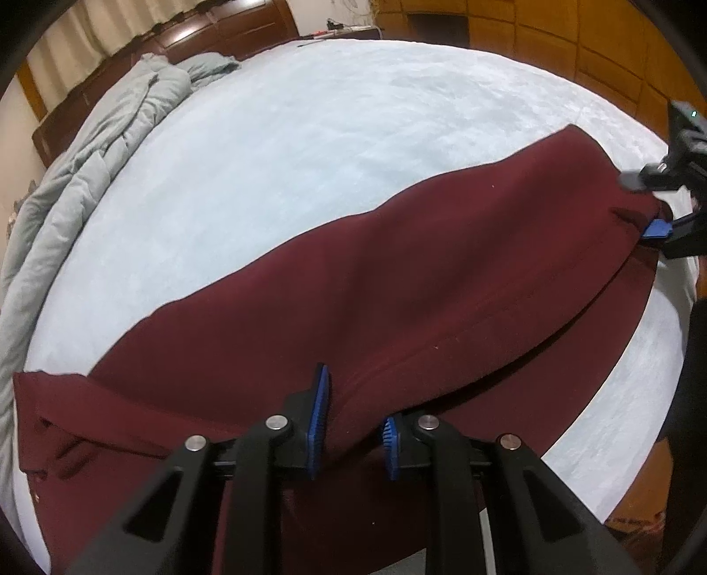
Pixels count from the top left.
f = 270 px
Which has the larger depth value, the pale blue fuzzy bed located at (309, 133) or pixel (187, 448)? -> the pale blue fuzzy bed located at (309, 133)
What's the range from the camera to pixel (559, 208)? -> approximately 13.9cm
Estimate depth: pixel (270, 441). -> approximately 6.8cm
